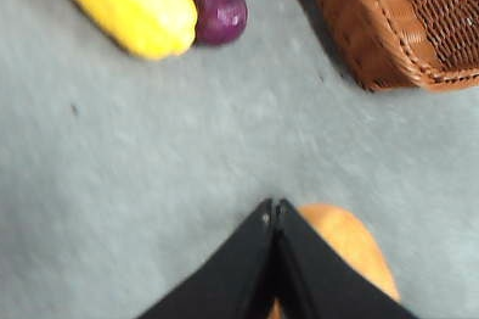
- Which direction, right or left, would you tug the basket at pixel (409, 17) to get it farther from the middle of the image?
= right
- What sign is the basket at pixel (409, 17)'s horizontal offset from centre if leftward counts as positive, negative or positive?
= negative
